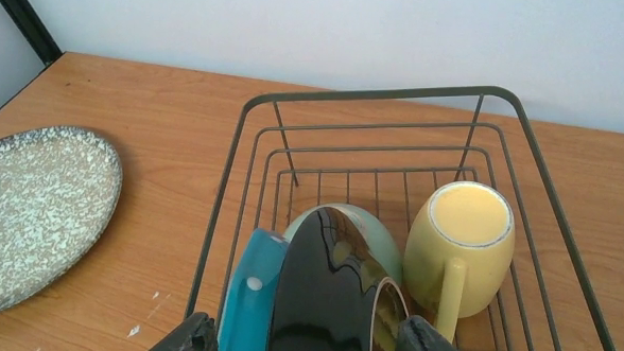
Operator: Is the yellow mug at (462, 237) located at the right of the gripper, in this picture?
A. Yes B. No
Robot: A
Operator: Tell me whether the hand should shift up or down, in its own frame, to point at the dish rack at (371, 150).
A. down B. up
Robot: A
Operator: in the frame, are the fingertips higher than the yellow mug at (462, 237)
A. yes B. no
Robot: B
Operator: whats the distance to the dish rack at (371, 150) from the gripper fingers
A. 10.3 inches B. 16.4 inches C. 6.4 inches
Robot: B
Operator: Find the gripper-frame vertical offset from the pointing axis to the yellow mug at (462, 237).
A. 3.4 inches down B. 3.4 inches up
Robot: A
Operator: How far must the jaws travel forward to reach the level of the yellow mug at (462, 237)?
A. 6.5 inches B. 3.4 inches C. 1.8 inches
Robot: A
